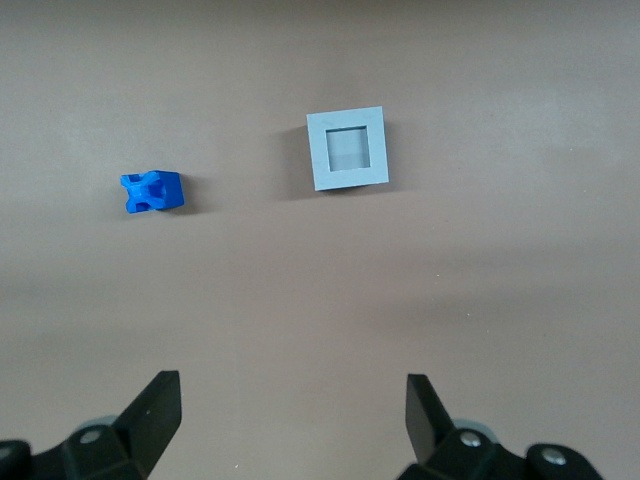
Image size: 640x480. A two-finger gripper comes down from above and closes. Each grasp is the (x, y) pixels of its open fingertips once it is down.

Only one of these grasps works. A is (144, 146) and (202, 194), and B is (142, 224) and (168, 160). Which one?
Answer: B

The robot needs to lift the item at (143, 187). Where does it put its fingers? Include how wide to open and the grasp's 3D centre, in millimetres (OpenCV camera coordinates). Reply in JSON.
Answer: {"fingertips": [[138, 166], [160, 215]], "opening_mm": 65, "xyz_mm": [-216, -61, 474]}

